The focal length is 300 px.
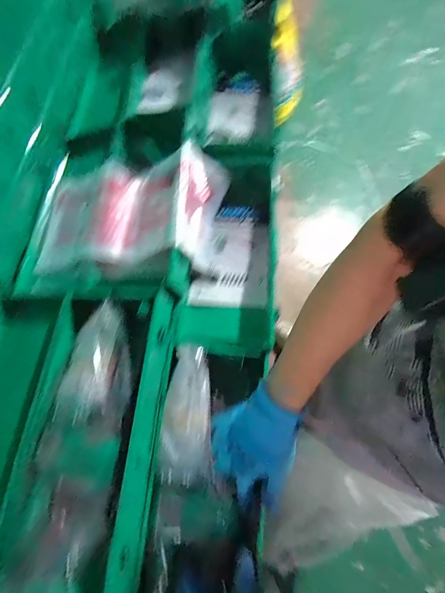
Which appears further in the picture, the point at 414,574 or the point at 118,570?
the point at 414,574

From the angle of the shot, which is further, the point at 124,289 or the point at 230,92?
the point at 230,92

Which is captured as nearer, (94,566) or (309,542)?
(94,566)

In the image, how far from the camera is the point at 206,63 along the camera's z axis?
0.642 m

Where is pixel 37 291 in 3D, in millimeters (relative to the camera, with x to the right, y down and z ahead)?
(-307, -9, 491)

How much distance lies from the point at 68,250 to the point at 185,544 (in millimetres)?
469

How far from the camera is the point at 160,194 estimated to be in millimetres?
509

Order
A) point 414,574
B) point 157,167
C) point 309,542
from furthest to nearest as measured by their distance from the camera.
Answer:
point 414,574 > point 309,542 > point 157,167

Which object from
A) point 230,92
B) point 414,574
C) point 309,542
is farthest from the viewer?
point 414,574

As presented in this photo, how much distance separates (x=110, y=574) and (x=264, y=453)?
20.9 centimetres

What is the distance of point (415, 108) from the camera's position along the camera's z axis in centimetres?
158.5

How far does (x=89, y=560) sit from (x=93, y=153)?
0.633 meters

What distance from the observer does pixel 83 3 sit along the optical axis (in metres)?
0.715

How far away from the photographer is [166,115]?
0.677 metres

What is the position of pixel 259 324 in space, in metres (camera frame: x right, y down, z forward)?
(0.058, 0.044, 0.466)

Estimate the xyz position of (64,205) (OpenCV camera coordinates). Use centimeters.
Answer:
(-30.0, -17.4, 56.3)

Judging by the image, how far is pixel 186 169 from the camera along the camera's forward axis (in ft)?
1.683

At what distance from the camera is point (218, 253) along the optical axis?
53.5 cm

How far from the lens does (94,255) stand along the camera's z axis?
0.495 meters

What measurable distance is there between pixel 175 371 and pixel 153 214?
0.864 feet

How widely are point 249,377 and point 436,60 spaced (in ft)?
7.102

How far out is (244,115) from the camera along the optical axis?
2.212 ft

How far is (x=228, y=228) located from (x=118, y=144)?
25.8cm
